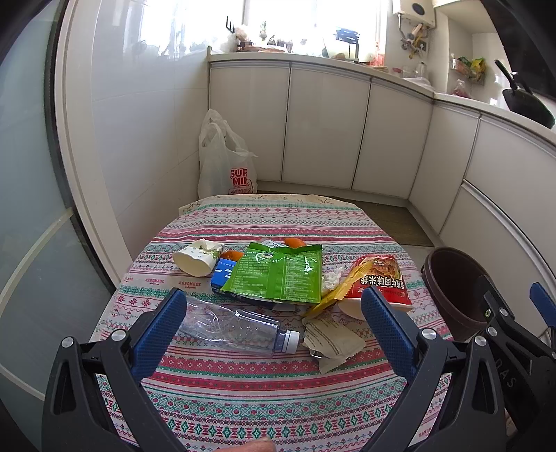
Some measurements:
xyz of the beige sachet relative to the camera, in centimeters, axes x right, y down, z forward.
(8.3, 15.6, 25.8)
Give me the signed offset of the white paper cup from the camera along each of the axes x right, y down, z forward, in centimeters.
(-13.0, 5.0, 34.4)
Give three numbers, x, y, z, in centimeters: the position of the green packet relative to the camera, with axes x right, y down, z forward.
(0.7, 6.6, 30.9)
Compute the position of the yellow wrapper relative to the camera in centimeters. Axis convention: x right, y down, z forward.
(7.5, 7.2, 21.6)
